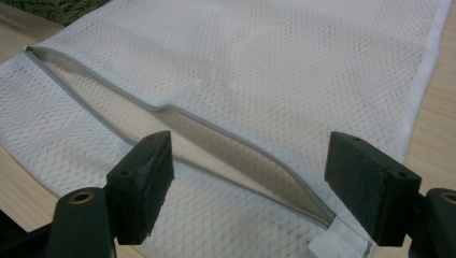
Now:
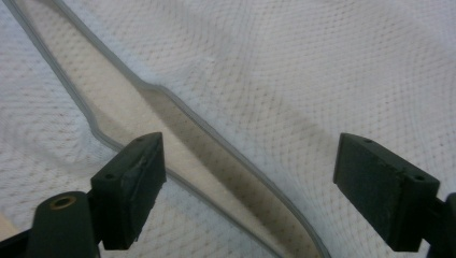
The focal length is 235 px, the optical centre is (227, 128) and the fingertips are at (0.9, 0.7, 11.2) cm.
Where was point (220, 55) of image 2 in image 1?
[204, 77]
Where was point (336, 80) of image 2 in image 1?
[295, 74]
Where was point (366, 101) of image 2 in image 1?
[322, 84]
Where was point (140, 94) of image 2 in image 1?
[154, 116]
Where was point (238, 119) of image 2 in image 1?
[226, 116]
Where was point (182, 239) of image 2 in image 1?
[203, 203]
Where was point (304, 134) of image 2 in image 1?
[279, 117]
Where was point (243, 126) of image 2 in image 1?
[231, 120]
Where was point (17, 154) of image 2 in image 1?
[80, 169]
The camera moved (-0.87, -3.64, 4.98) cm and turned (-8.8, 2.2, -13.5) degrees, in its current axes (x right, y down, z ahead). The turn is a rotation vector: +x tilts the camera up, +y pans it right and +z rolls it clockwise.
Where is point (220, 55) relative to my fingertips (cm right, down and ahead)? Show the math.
Match in image 1: (204, 77)
Lens distortion: small
With the camera's turn undone = (204, 77) rotated by (8.8, -2.2, 13.5) degrees = (211, 32)
Parallax in y = 32 - 55 = -23 px
Pixels from centre = 32 - 128 = -96 px
Depth = (focal length * move down - pixels from centre * move ahead) / parallax = (235 * (-3.64) - (-96) * 4.98) / (-23) = (-855.4 - (-478.08)) / (-23) = -377.32 / (-23) = 16.4 cm
Right of the camera = (x - centre x) * depth / focal length = (220 - 227) * 16.4 / 235 = -0.5 cm
Down from the camera = (y - centre y) * depth / focal length = (55 - 128) * 16.4 / 235 = -5.1 cm
Offset = (right, down, depth) - fingertips = (-0.5, -5.1, 16.4) - (0.9, 0.7, 11.2) = (-1.4, -5.8, 5.2) cm
Would the fingertips close on that exact spot? no
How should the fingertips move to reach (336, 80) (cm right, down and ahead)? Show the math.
Match in image 1: (295, 74)
Lens distortion: small
With the camera's turn undone = (295, 74) rotated by (8.8, -2.2, 13.5) degrees = (303, 53)
Parallax in x = 303 - 336 = -33 px
Pixels from centre = 303 - 227 = 76 px
Depth = (focal length * move right - pixels from centre * move ahead) / parallax = (235 * (-0.87) - 76 * 4.98) / (-33) = (-204.45 - 378.48) / (-33) = -582.93 / (-33) = 17.7 cm
Right of the camera = (x - centre x) * depth / focal length = (336 - 227) * 17.7 / 235 = 8.2 cm
Down from the camera = (y - centre y) * depth / focal length = (80 - 128) * 17.7 / 235 = -3.6 cm
Offset = (right, down, depth) - fingertips = (8.2, -3.6, 17.7) - (0.9, 0.7, 11.2) = (7.3, -4.3, 6.5) cm
Would the fingertips close on that exact spot? no
